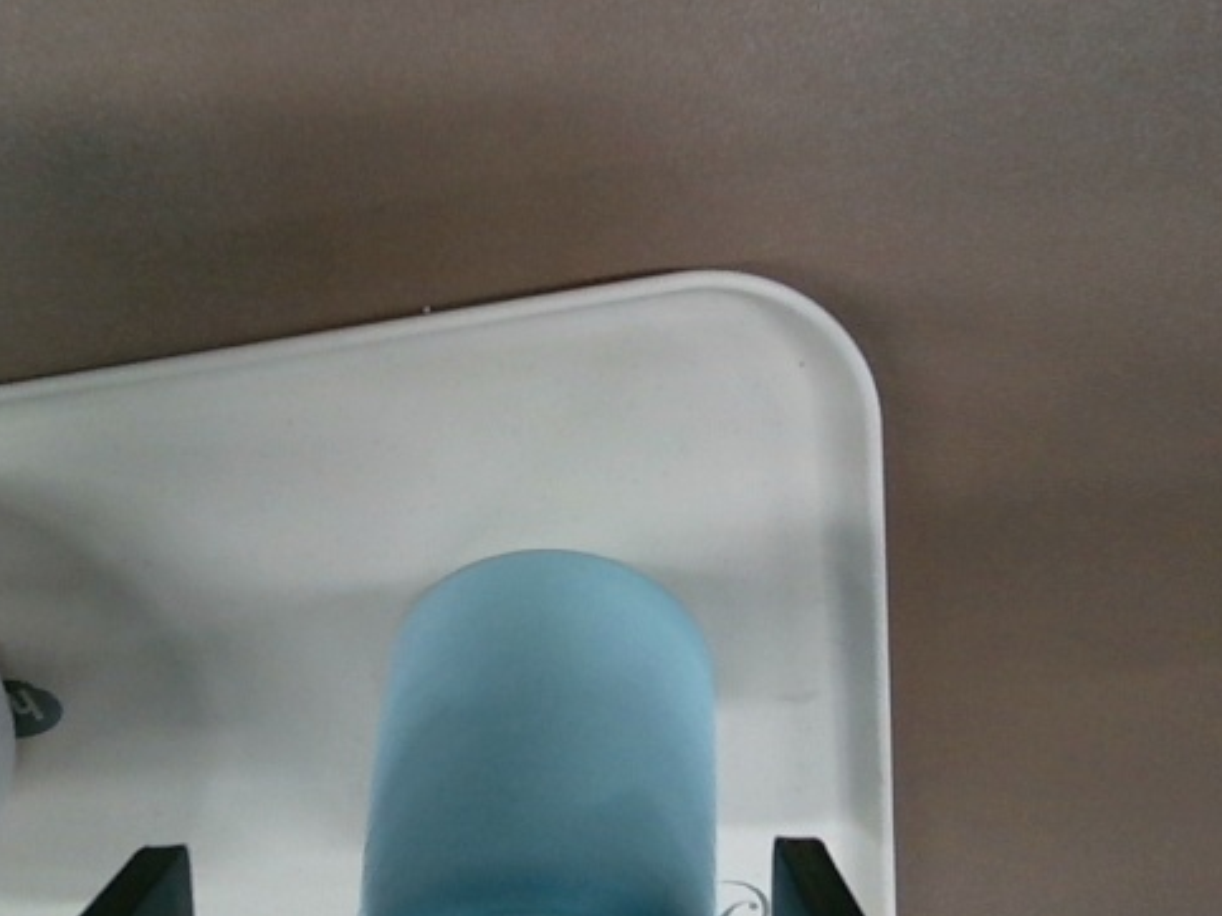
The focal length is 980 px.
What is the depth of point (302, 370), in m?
0.193
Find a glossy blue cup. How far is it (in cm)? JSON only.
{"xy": [537, 889], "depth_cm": 13.4}
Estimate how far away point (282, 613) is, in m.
0.216
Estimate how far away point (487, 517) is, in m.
0.206
